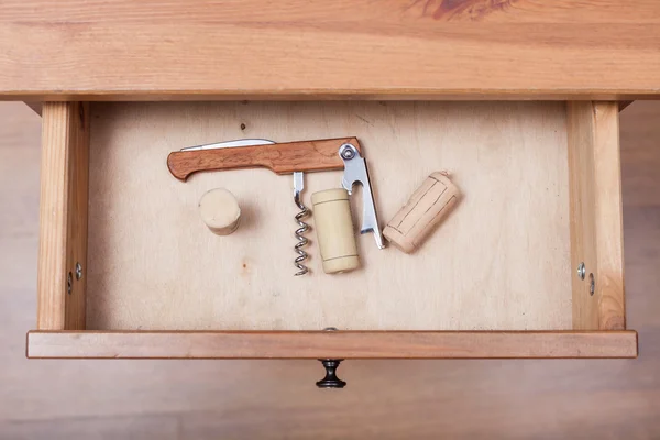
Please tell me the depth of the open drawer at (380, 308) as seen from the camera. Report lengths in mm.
about 756 mm
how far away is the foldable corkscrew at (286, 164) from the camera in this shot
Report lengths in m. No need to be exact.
about 0.76 m
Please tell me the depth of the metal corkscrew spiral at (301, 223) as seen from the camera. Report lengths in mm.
about 761 mm
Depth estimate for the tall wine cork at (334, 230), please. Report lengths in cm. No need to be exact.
about 74 cm
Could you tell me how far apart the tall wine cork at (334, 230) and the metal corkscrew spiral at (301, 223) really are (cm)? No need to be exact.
about 3 cm
